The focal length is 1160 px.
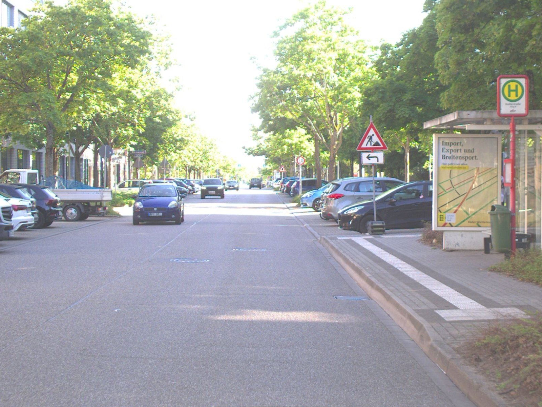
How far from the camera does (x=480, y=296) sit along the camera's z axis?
14141mm

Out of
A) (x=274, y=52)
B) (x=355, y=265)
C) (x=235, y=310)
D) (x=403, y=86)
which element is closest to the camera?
(x=235, y=310)

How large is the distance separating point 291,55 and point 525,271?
5311 centimetres

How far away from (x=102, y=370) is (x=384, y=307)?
603cm

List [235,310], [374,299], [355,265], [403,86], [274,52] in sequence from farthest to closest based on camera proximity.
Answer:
[274,52] → [403,86] → [355,265] → [374,299] → [235,310]

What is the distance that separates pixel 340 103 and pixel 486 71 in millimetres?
34009

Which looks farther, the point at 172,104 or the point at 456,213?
the point at 172,104

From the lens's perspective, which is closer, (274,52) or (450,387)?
(450,387)

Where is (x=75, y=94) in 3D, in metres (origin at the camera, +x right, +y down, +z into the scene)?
(-9.17, -5.09, 54.50)

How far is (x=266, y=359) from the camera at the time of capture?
33.3 feet

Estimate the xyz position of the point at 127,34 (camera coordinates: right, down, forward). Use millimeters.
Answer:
(-6296, -7373, 51028)

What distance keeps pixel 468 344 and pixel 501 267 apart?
764 cm

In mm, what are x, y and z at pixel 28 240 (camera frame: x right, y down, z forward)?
(-6058, 934, 28997)

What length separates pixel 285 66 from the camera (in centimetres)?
6742

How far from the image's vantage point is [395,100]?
42.8m

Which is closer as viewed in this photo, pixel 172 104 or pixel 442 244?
pixel 442 244

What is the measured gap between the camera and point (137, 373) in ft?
31.2

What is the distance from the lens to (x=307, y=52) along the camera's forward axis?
69.0 metres

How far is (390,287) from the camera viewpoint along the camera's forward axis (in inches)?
621

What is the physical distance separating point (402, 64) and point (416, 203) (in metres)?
15.3

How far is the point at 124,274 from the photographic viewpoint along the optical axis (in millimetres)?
19048

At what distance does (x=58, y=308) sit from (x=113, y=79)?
38.0 meters

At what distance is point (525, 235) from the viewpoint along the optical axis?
64.2 feet
